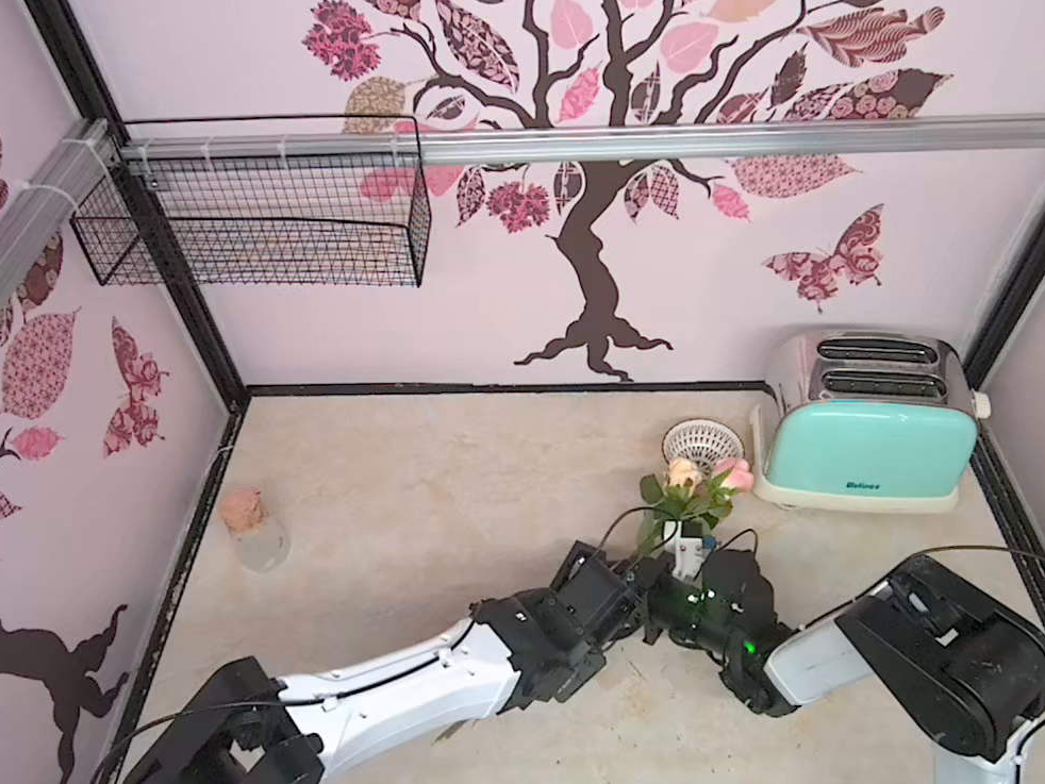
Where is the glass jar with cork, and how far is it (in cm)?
(261, 543), 99.1 cm
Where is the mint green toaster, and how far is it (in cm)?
(862, 436), 99.8 cm
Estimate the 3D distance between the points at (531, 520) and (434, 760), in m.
0.351
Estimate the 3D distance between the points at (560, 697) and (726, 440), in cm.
48.6
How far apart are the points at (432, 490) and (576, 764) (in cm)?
43.8
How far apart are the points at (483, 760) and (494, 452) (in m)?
0.449
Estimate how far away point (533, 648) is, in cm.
60.0
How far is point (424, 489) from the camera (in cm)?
111.5
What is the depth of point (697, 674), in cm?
92.9
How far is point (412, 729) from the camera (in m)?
0.531
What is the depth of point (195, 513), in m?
1.143
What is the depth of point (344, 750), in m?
0.473
